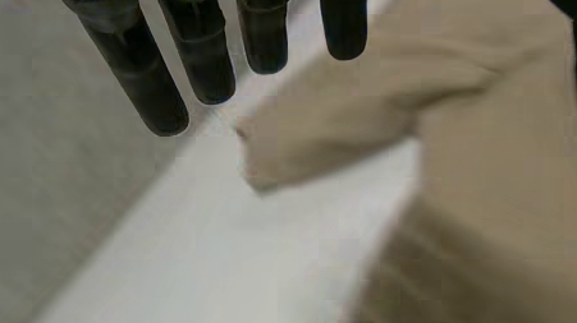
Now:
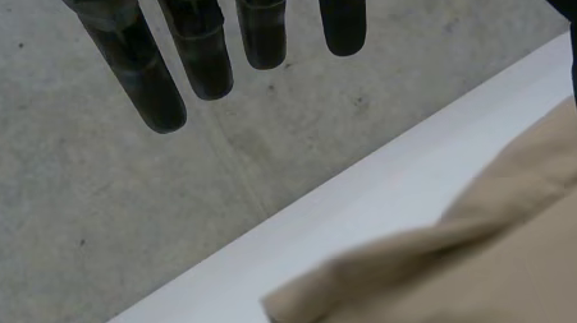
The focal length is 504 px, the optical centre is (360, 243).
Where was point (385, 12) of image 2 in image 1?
out of view
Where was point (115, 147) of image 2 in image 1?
[77, 50]
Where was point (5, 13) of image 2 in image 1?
out of view
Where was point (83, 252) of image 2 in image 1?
[87, 156]
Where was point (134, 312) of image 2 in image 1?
[151, 196]
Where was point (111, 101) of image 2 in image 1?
[55, 4]
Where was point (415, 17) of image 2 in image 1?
out of view
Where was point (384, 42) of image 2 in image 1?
out of view
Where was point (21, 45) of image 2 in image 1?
out of view
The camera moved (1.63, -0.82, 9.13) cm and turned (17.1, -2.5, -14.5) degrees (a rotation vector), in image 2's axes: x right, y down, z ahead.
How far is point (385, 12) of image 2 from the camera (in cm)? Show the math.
Same point in image 1: out of view, so can't triangulate
Depth by eye ≈ 74.4 cm
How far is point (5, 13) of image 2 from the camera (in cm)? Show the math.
Same point in image 1: out of view, so can't triangulate
Depth by eye ≈ 54.2 cm
